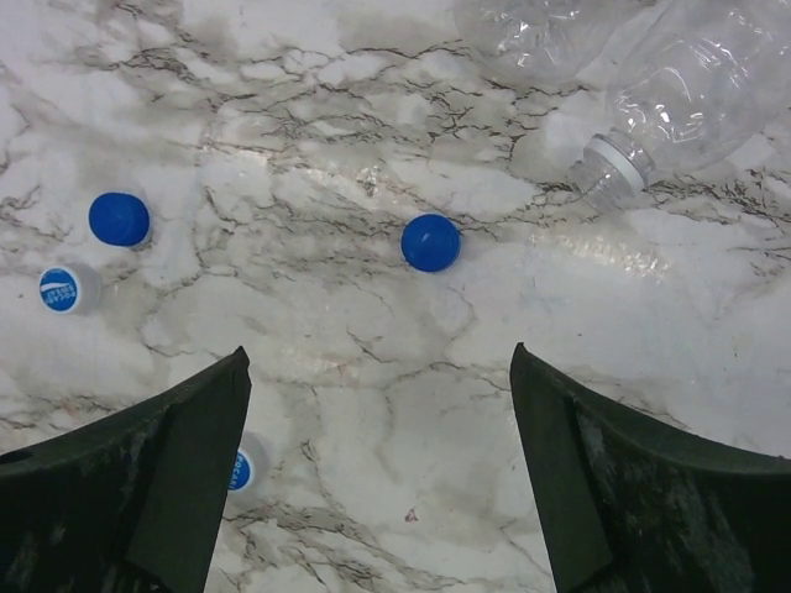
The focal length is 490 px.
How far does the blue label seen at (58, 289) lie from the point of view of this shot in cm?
about 27.3 centimetres
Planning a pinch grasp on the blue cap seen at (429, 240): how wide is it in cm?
about 2.9 centimetres
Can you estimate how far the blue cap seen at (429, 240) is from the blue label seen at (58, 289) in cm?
about 21.2 centimetres
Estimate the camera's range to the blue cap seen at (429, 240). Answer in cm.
about 24.2 centimetres
